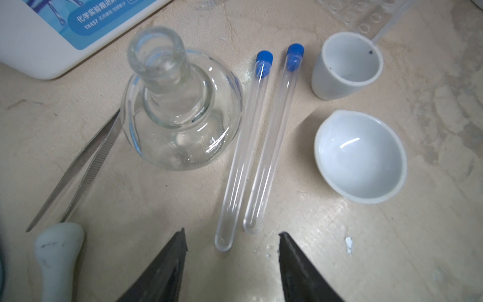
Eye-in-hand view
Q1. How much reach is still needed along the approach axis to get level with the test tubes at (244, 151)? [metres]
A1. 0.069 metres

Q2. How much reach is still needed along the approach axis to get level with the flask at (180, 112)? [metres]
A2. 0.027 metres

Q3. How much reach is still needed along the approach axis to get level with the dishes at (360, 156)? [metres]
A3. 0.055 metres

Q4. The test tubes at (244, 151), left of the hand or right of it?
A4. Right

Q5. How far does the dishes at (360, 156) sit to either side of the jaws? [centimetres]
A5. Right: 10.5 centimetres

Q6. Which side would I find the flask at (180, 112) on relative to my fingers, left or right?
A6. Left

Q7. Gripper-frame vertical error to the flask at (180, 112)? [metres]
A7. Up: 0.062 metres

